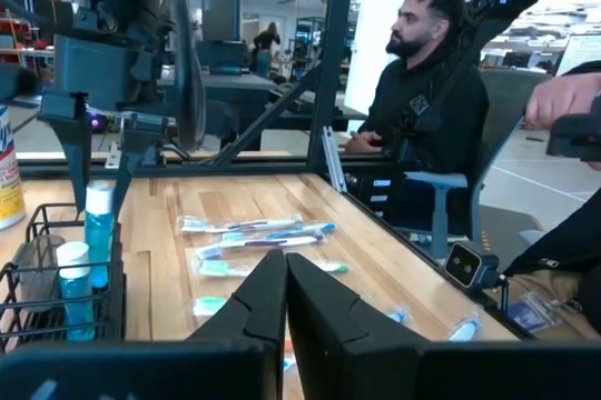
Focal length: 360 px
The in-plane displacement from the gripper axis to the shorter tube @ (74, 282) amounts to 0.144 m left and 0.092 m down.
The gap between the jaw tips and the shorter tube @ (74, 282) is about 0.218 m.
